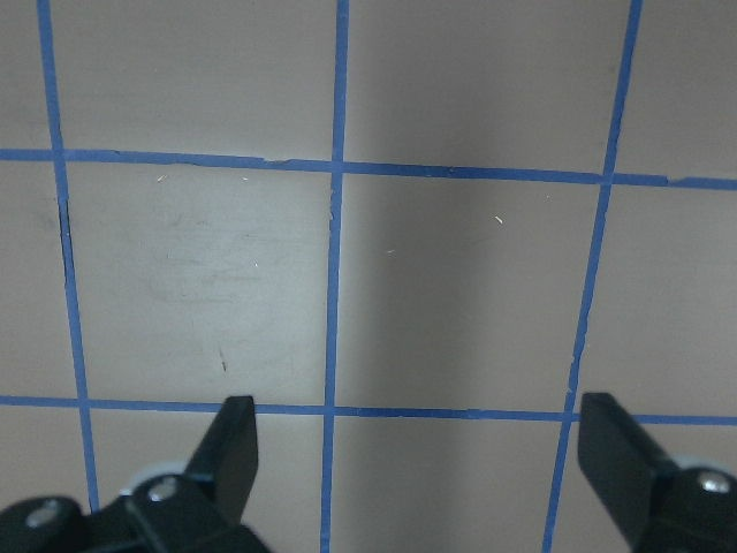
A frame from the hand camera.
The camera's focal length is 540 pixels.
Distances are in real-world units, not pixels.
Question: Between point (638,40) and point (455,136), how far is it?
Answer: I get 6.7 inches.

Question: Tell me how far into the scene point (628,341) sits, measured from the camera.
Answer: 20.7 inches from the camera.

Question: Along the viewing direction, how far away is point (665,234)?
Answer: 19.6 inches.

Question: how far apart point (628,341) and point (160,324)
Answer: Approximately 17.7 inches.

